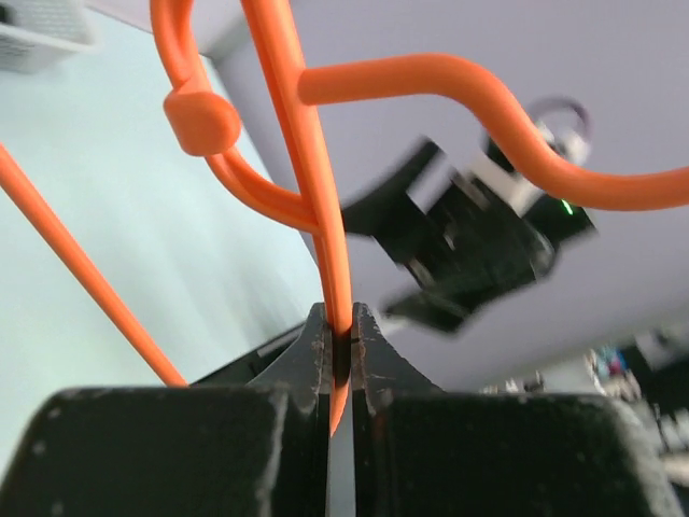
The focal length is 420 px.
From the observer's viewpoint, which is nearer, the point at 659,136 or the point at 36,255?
the point at 36,255

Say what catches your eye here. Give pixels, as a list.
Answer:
- wire (323,194)

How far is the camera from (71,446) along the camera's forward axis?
0.03 meters

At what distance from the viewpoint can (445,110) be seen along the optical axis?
35.03 inches

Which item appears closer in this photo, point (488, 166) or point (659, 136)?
point (488, 166)

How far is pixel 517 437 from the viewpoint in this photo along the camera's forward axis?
0.106 ft

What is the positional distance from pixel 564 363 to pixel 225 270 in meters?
0.70

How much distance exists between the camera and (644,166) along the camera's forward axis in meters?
0.76

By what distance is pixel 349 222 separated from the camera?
13.76 inches

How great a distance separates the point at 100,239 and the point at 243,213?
1.100 ft

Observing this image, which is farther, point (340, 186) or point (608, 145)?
point (340, 186)

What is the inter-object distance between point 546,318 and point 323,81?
0.90 metres

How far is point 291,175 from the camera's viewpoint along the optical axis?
1.06 meters

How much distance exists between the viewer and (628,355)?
0.92 m

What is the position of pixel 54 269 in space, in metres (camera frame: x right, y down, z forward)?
(-0.355, 0.010, 0.502)

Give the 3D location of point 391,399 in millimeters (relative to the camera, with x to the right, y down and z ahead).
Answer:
(4, 11, 35)

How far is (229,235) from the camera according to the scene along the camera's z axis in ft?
2.65

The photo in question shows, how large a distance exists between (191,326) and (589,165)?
77.0 centimetres
